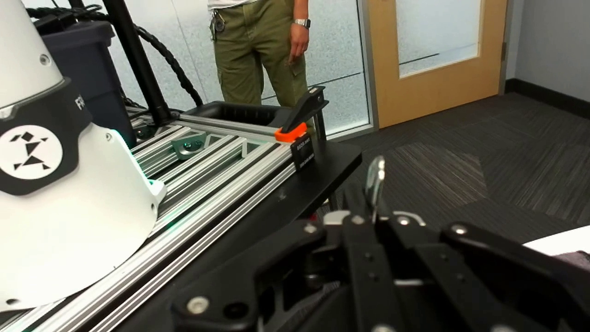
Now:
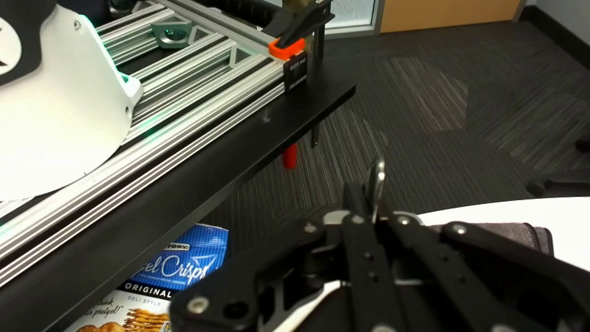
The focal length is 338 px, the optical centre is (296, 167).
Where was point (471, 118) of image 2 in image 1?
[492, 186]
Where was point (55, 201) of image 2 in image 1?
[85, 299]
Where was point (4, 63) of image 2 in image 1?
[48, 167]
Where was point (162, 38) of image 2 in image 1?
[181, 151]
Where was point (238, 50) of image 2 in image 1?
[248, 143]
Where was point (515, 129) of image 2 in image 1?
[541, 188]
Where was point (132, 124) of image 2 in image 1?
[157, 219]
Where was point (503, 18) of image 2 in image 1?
[489, 94]
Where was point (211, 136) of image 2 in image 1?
[232, 220]
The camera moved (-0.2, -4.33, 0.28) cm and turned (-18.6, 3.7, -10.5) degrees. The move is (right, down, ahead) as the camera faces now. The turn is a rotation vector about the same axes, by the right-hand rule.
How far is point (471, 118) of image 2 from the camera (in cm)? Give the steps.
Same point in image 1: (492, 186)
Lens distortion: small
With the camera's turn undone = (492, 186) rotated by (18.6, -3.7, 10.5) degrees = (470, 110)
Disparity in y = 110 − 118 = -8 px, too small to triangulate
Depth ≈ 161.0 cm
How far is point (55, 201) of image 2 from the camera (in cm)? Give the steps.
Same point in image 1: (85, 299)
Lens distortion: small
With the camera's turn undone = (85, 299) rotated by (18.6, -3.7, 10.5) degrees = (55, 145)
Disparity in y = 145 − 201 = -56 px
Pixels from centre = 145 − 167 = -22 px
Depth = (focal length × move down − pixels from centre × move ahead) ÷ disparity = (338 × (-4.33) − (-22) × 0.28) ÷ (-56) = (-1463.54 − (-6.16)) ÷ (-56) = -1457.38 ÷ (-56) = 26.0 cm
